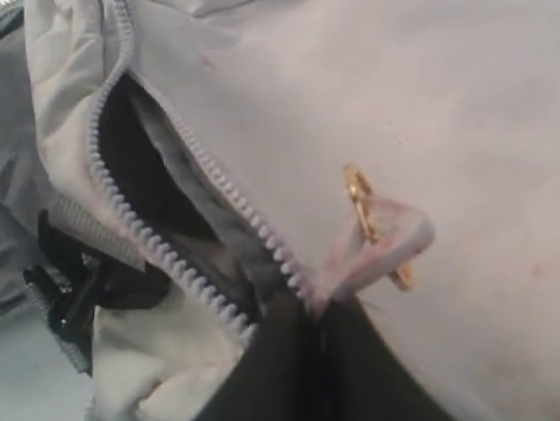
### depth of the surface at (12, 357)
401 millimetres

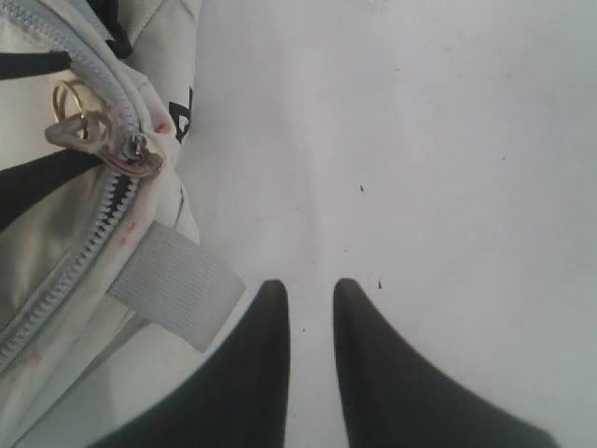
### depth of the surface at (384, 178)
259 millimetres

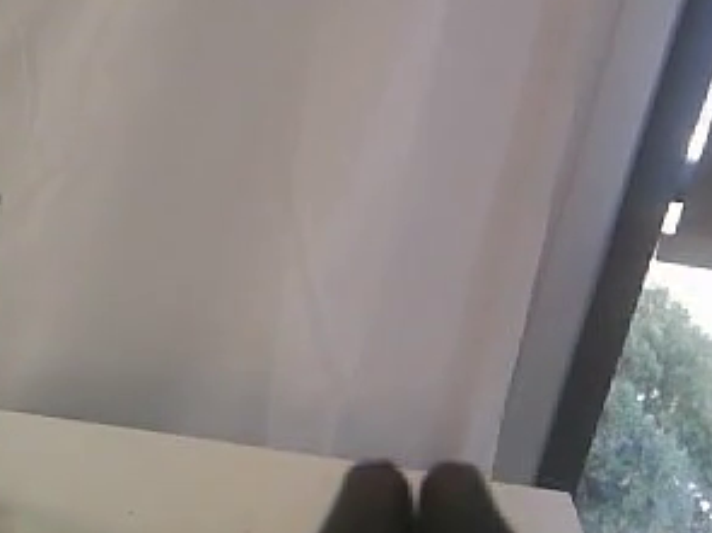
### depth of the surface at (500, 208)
955 millimetres

